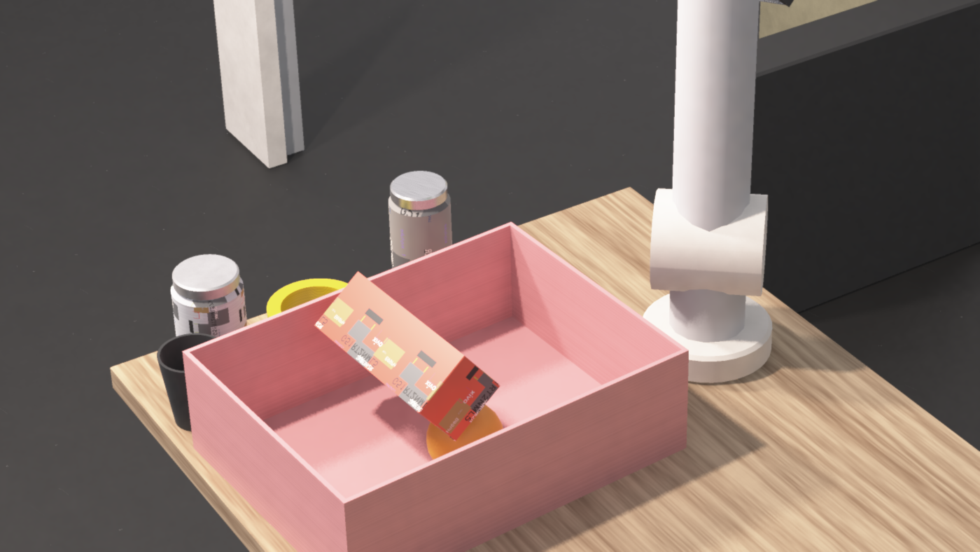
- the box at (407, 356) z-depth: 2.30 meters
- camera range to the jar at (418, 216): 2.56 meters
- the surface at (274, 219) distance from viewpoint: 4.02 meters
- the surface at (292, 433) camera range: 2.43 meters
- the surface at (590, 480) depth from viewpoint: 2.33 meters
- the surface at (572, 492) camera distance: 2.32 meters
